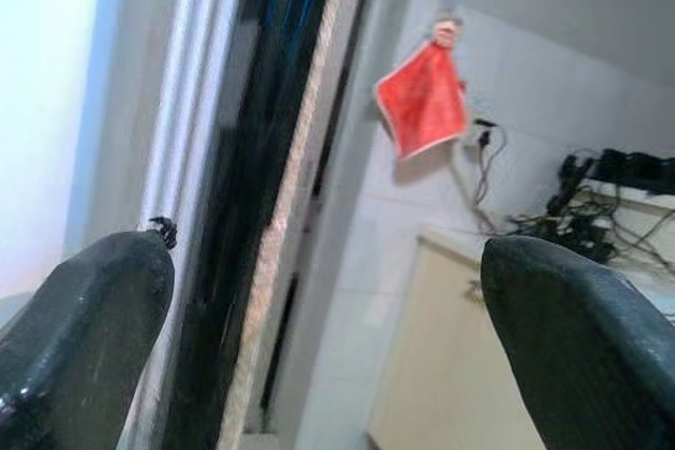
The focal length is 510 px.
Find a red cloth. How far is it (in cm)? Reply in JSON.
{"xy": [420, 98], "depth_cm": 95.3}
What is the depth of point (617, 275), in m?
0.077
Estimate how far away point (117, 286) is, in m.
0.075
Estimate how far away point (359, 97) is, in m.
0.951
